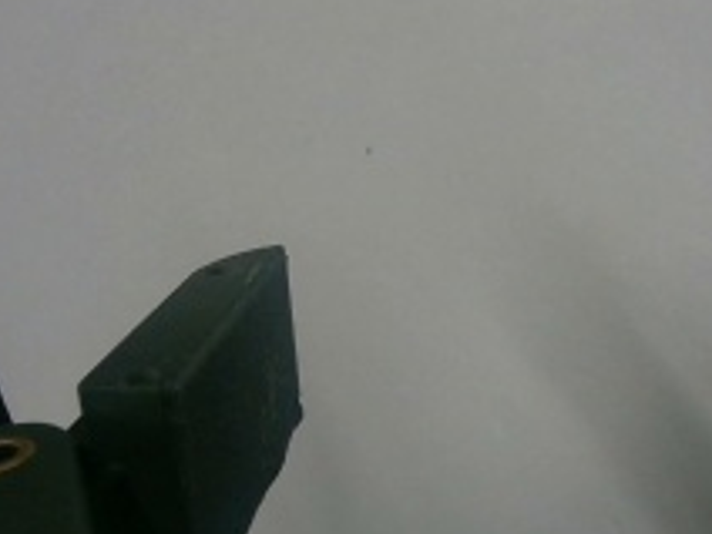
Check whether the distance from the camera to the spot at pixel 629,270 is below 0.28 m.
yes
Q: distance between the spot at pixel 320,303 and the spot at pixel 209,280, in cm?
8.0 cm
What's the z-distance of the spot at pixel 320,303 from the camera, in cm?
17.7 cm
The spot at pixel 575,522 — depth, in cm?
13.3 cm
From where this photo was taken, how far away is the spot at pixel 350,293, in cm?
17.5 cm
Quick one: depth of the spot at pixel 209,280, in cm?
9.8 cm
